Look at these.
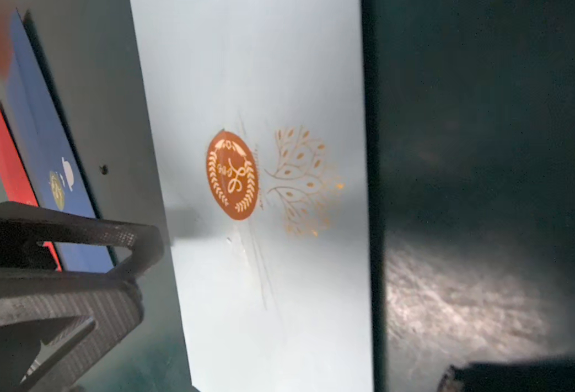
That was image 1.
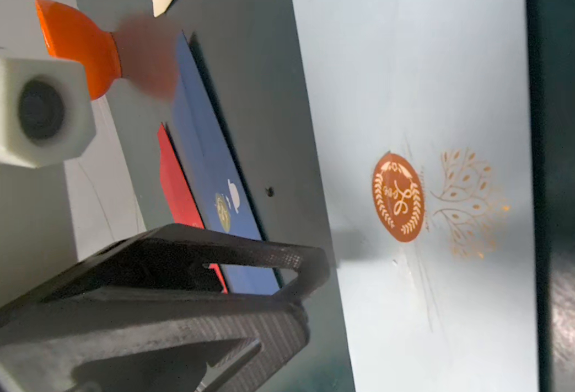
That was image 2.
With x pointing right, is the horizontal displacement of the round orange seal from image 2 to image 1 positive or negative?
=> negative
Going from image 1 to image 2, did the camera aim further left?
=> yes
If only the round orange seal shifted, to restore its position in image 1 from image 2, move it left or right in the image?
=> left
